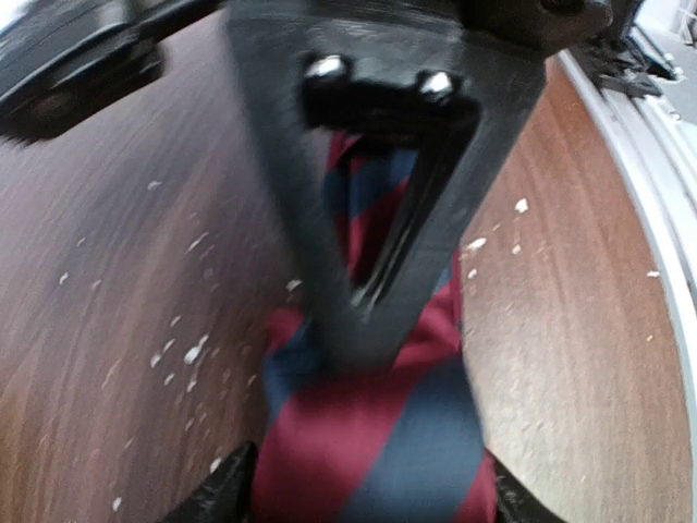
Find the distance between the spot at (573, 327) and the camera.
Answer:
Around 11.6 cm.
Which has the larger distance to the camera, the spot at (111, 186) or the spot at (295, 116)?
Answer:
The spot at (111, 186).
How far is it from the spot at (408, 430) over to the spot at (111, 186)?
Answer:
Around 19.6 cm.
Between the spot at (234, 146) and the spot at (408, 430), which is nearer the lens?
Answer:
The spot at (408, 430).
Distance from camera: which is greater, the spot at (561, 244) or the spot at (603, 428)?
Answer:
The spot at (561, 244).
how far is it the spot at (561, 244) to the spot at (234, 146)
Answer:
Around 16.5 cm.
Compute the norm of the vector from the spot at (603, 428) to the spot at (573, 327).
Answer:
Around 3.8 cm.
